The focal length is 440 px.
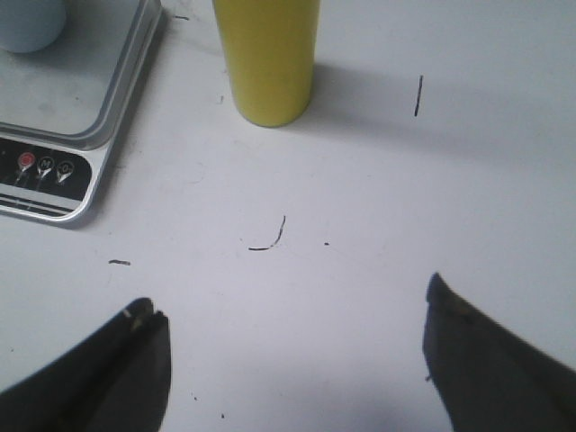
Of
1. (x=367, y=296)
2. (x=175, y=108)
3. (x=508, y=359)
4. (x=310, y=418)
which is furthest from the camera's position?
(x=175, y=108)

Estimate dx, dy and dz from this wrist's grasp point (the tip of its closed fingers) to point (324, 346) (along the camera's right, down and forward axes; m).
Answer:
(0.023, 0.063, 0.183)

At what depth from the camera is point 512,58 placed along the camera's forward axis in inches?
14.72

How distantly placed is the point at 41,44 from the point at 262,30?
179 millimetres

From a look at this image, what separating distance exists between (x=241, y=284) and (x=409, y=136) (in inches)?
6.85

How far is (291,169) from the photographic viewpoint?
0.34m

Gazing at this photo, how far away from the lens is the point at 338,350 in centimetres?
29.8

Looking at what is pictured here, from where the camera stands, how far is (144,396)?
0.327ft

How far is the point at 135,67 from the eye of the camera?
0.34m

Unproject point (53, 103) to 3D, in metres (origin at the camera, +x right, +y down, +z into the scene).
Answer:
(-0.162, -0.072, 0.313)

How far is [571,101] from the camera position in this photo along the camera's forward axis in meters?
0.36

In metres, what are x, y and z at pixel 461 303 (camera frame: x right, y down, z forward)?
(0.041, 0.023, 0.103)

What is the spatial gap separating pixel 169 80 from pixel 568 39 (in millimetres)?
338

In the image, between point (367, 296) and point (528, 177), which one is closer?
point (367, 296)

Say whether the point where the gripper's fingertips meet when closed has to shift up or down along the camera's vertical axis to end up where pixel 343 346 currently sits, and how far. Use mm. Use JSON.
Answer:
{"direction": "down", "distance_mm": 63}

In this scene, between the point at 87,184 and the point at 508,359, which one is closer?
the point at 508,359

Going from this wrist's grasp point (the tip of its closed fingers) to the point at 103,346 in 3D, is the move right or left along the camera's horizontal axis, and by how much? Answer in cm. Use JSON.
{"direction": "left", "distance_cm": 3.8}

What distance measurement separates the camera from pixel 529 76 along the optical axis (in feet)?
1.21

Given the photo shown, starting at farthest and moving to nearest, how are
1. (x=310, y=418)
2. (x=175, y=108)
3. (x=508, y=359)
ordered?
(x=175, y=108), (x=310, y=418), (x=508, y=359)

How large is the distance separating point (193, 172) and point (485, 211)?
0.22 metres

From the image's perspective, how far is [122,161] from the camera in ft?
1.11

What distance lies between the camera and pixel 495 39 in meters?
0.38

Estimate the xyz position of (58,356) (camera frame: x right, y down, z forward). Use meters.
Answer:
(-0.150, 0.100, 0.296)

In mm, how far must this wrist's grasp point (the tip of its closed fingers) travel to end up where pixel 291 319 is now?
194

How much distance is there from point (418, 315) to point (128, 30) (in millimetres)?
294

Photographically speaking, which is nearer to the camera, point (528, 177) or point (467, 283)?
point (467, 283)

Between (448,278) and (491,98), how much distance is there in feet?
0.51
